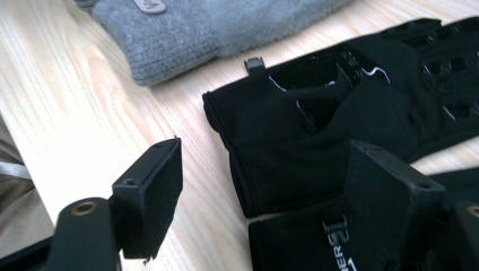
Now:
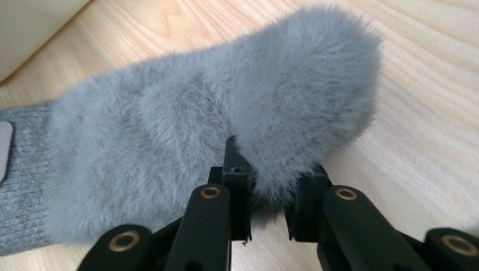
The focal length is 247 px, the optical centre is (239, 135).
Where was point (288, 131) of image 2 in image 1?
out of view
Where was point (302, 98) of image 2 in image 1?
out of view
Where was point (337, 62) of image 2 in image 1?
out of view
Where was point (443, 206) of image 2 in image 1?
[379, 22]
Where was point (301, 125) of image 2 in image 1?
out of view
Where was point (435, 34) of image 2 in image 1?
out of view
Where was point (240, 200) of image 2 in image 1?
on the gripper
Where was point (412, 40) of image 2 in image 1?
out of view
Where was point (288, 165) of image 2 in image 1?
out of view
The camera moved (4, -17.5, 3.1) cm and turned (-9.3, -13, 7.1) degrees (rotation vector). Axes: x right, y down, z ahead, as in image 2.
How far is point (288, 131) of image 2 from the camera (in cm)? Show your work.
Same point in image 1: out of view, so can't triangulate
Depth by eye ≈ 8.5 cm
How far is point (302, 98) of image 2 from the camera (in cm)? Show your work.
Same point in image 1: out of view, so can't triangulate
Depth by eye ≈ 8.6 cm
